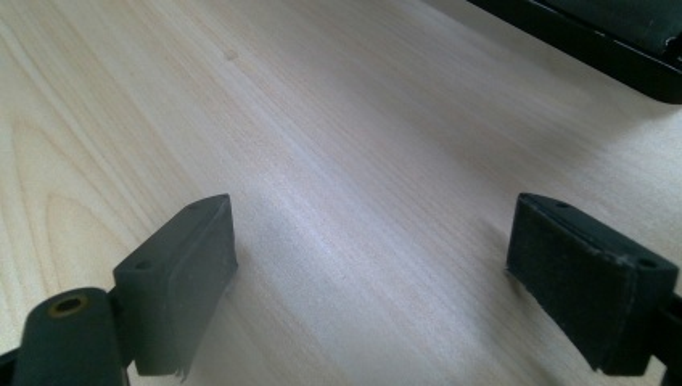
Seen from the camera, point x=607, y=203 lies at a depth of 11 cm.
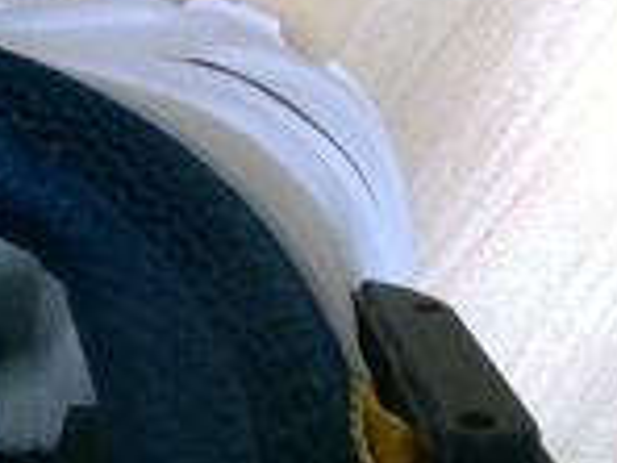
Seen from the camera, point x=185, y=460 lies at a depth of 7 cm.
